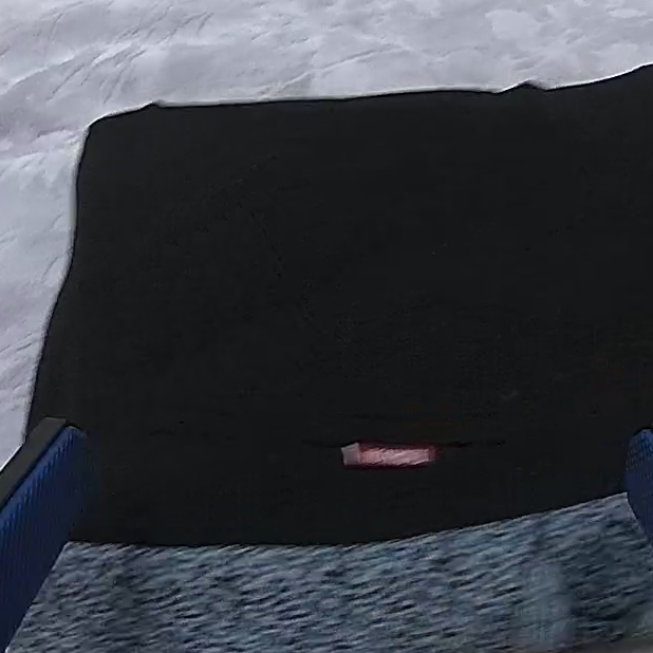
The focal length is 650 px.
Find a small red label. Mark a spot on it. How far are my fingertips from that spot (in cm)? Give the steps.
Where the fingertips would meet: pixel (356, 406), depth ≈ 13.1 cm
Small red label: pixel (361, 452), depth ≈ 15.8 cm
Forward = object depth − fingertip depth = 15.8 − 13.1 = 2.7 cm
Right of the fingertips ≈ 0.1 cm
Down from the fingertips ≈ 1.9 cm
Distance = √(forward² + right² + down²) = √(2.7² + 0.1² + 1.9²) = 3.3 cm
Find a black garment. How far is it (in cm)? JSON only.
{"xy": [508, 281], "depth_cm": 18.7}
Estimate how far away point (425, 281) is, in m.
0.19
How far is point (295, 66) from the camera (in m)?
0.32
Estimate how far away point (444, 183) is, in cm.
20.8
